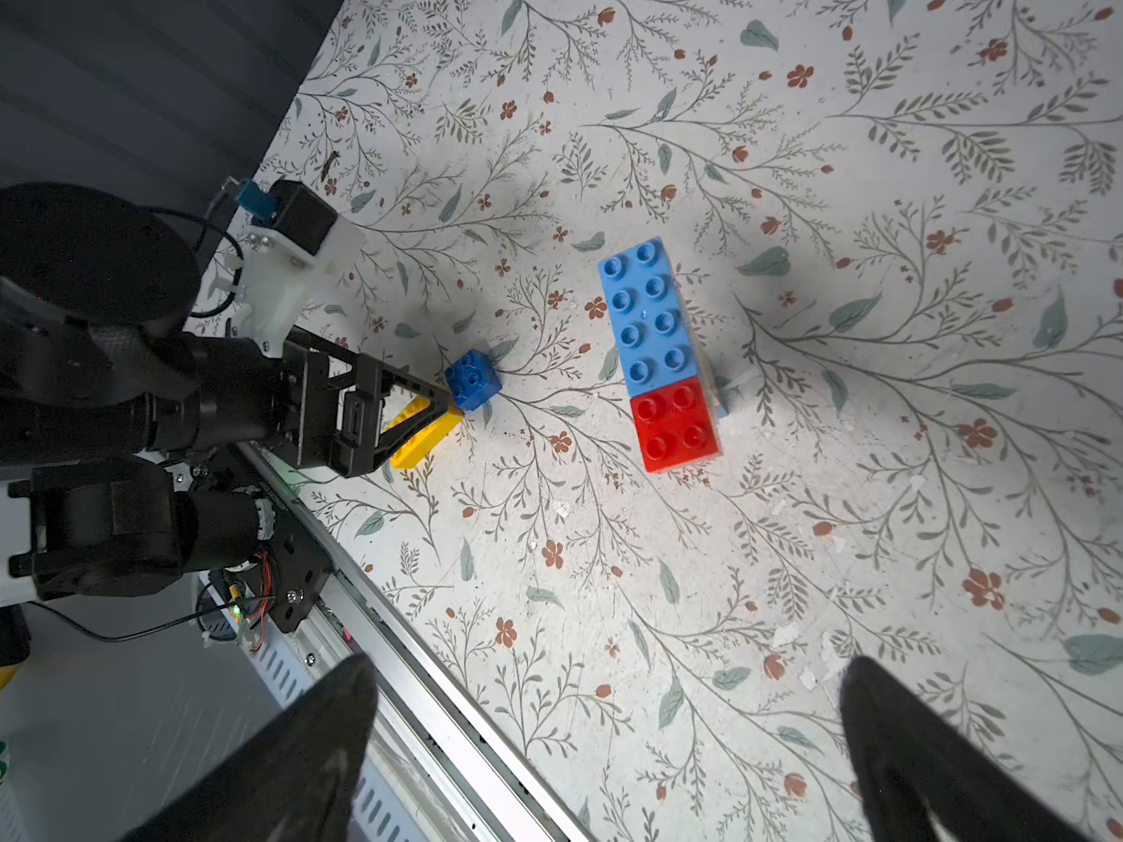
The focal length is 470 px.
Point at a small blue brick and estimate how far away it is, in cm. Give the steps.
Location: (654, 343)
Edge pixels: (628, 250), (664, 386)
Size in pixels = √((664 − 628)² + (386 − 250)²) = 141 px
True size ≈ 6.2 cm
Distance from the camera = focal length × true size ÷ size in pixels = 470 × 6.2 ÷ 141 = 20.7 cm
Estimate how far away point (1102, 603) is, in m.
0.230
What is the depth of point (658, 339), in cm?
20.7
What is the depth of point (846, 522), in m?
0.273
